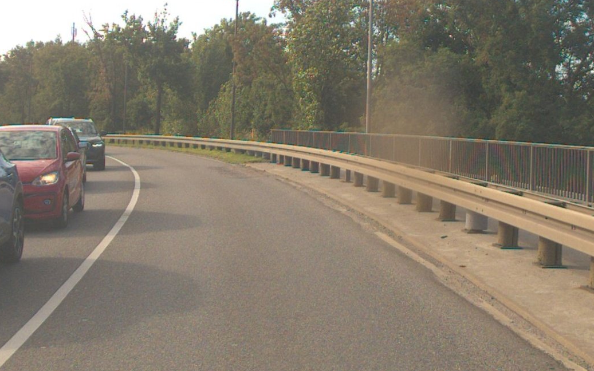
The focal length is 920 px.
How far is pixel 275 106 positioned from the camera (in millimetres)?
46667

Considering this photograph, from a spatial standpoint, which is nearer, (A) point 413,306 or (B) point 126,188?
(A) point 413,306

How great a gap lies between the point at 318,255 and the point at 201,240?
1940 millimetres

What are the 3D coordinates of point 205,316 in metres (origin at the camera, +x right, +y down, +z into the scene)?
(-0.72, 0.98, 7.38)

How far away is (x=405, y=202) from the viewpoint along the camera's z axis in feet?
50.7

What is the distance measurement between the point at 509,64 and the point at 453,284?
22800mm

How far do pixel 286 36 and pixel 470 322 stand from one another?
122 feet

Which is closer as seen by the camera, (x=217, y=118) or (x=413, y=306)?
(x=413, y=306)

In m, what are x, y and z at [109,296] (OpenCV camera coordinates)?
(-1.65, 0.93, 8.22)

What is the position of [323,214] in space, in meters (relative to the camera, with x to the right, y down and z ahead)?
(0.42, 0.43, 14.72)

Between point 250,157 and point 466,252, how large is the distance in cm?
2368

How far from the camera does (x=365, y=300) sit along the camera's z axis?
790cm

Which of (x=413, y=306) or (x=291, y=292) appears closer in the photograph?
(x=413, y=306)

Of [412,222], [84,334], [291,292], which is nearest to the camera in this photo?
[84,334]

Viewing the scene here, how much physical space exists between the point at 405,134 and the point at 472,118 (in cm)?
240

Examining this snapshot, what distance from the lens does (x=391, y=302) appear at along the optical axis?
7.87 m

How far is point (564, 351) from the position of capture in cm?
602

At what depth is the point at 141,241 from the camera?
11.8 metres

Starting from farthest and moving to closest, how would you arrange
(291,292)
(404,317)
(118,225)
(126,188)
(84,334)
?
1. (126,188)
2. (118,225)
3. (291,292)
4. (404,317)
5. (84,334)

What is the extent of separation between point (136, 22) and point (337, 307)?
53223mm

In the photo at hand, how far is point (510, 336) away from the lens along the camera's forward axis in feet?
21.0

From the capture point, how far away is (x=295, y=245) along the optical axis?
1129cm

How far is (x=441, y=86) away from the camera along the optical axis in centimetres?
3055
